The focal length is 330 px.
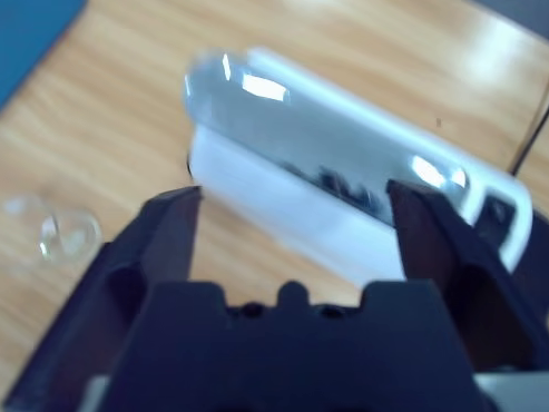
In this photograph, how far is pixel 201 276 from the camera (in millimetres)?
389

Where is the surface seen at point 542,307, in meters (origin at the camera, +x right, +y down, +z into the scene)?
(0.182, 0.069, 0.214)

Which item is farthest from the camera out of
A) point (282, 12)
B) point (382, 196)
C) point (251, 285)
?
point (282, 12)

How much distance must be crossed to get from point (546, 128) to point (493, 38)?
141mm

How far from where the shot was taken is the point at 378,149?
18.2 cm

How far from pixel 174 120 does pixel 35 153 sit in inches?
6.80

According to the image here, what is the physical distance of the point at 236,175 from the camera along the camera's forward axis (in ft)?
0.643

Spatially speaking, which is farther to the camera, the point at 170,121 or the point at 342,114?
the point at 170,121

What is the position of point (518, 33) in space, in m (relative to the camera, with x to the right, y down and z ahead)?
(0.336, -0.237, 0.433)

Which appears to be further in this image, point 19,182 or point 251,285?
point 19,182

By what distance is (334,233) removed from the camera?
0.193m

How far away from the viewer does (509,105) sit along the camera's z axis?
0.415m

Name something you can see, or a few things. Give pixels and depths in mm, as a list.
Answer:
- tumbler (43, 235): 401 mm
- coffee machine (339, 190): 181 mm

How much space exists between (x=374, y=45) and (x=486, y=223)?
1.142 ft

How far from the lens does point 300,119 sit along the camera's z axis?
0.184 meters

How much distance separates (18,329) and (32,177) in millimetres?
176

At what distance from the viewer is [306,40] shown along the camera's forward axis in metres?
0.439

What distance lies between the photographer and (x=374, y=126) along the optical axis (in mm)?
187
